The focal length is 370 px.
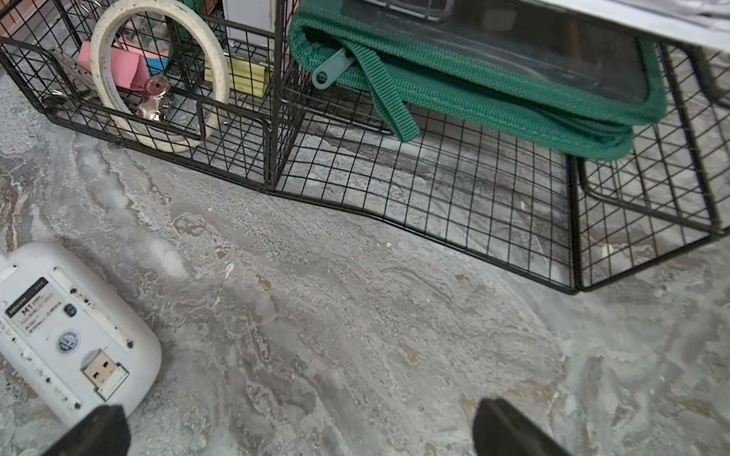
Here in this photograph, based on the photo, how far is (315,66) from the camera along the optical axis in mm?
177

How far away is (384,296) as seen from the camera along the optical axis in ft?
0.79

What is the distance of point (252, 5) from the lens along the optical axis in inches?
10.25

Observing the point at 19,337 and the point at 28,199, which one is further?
the point at 28,199

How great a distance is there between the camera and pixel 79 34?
254 millimetres

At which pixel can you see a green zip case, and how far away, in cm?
(467, 85), 18.0 cm

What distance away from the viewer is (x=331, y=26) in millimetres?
161

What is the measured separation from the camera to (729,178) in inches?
13.84

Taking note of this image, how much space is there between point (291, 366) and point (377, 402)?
0.05 m

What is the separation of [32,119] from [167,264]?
0.16 m

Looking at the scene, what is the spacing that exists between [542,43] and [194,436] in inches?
9.75

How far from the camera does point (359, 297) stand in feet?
0.78

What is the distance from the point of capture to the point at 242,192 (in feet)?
0.81

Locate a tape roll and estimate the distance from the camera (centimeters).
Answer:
[157,71], 24.9 centimeters

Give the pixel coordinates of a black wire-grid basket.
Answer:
[273, 141]

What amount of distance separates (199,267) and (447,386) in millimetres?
160

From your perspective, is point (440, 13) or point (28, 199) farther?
point (28, 199)

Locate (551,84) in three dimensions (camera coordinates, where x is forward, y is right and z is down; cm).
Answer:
(17.1, 7.7, -5.8)

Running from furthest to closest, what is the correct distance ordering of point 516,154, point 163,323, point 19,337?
1. point 516,154
2. point 163,323
3. point 19,337

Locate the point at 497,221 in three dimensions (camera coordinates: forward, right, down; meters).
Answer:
(0.282, 0.090, -0.005)
